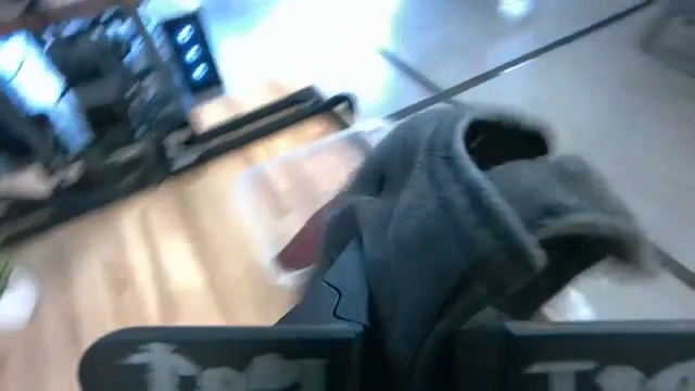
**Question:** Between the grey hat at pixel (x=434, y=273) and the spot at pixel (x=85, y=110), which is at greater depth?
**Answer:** The spot at pixel (x=85, y=110).

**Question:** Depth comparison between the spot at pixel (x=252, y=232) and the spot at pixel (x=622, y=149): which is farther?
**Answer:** The spot at pixel (x=622, y=149).

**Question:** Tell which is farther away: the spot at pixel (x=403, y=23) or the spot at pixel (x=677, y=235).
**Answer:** The spot at pixel (x=403, y=23).

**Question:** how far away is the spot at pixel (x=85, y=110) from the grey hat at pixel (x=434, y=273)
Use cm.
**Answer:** 50.1 centimeters.

